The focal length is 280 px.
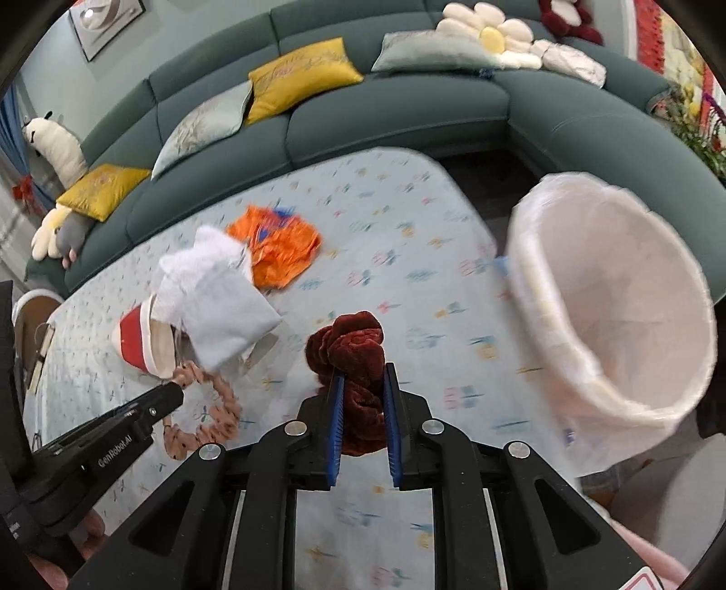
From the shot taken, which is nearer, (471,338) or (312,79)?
(471,338)

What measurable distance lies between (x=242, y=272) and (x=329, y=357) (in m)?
0.164

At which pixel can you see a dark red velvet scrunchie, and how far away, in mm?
[352, 344], 117 mm

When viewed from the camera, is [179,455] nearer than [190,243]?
Yes

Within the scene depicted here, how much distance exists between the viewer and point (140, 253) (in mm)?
408

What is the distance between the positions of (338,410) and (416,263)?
176 mm

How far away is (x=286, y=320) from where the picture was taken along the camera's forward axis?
0.785ft

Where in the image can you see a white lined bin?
(612, 317)

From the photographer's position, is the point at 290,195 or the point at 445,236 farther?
the point at 290,195

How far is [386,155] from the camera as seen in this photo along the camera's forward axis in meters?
0.356

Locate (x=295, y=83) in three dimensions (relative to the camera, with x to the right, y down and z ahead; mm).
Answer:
(-234, -747, 707)

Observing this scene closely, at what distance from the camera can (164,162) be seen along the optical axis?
2.452 feet

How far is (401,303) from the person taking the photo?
0.221m

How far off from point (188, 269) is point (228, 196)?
64.0cm

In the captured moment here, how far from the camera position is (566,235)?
25.7cm

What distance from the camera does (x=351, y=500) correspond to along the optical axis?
0.149 m

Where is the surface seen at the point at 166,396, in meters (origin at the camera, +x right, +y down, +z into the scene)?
(-0.129, 0.059, 0.143)

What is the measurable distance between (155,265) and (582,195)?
1.951ft

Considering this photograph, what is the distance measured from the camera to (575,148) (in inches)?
16.75
